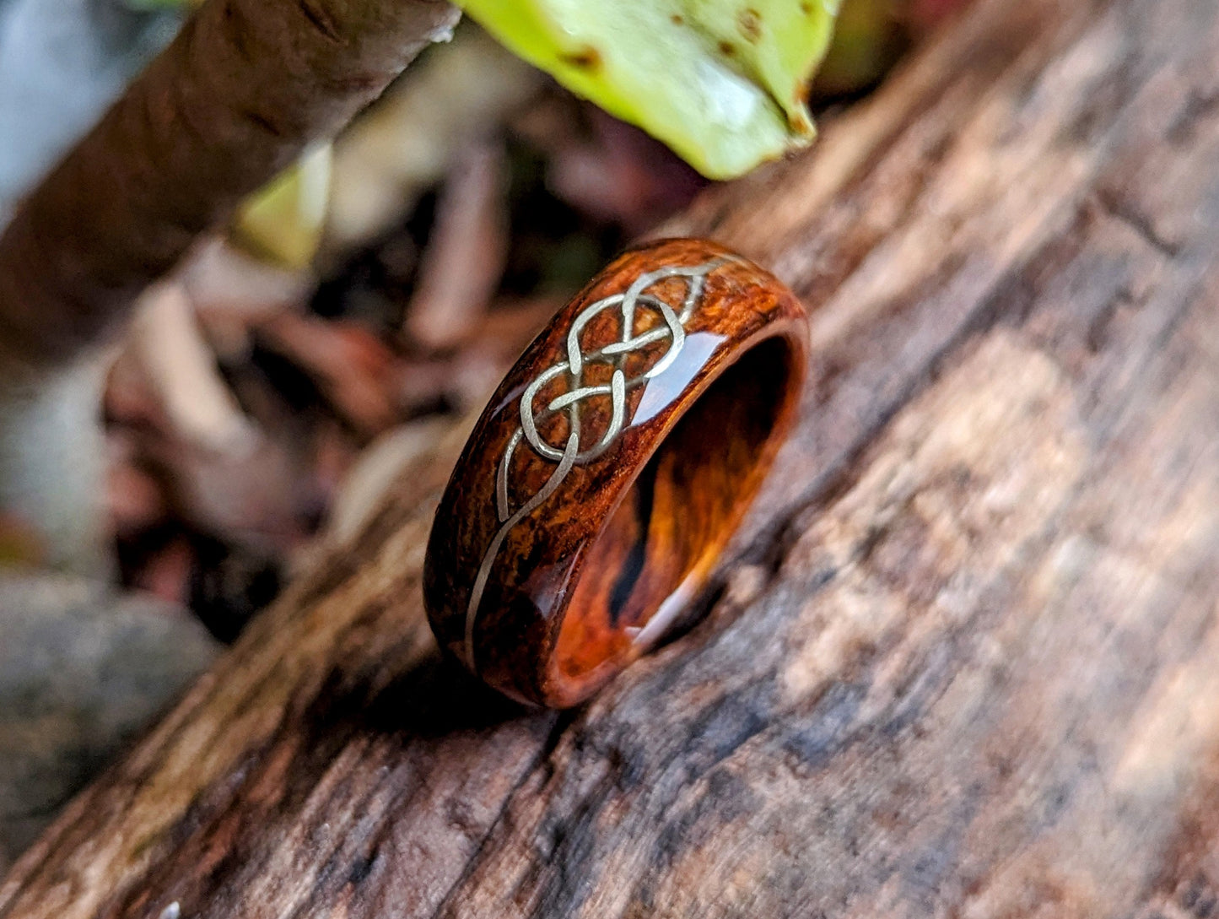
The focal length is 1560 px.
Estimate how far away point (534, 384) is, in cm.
6.8
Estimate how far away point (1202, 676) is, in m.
0.079
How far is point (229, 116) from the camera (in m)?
0.072
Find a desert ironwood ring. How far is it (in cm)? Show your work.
Pixel: (615, 469)
Edge pixels: (482, 678), (747, 261)
Apparent size = sqrt((747 - 482)^2 + (678 - 261)^2) = 494 px
Actual size: about 2.2 cm
Distance from the camera = focal length * actual size / apparent size = 1560 * 2.2 / 494 = 6.9 cm
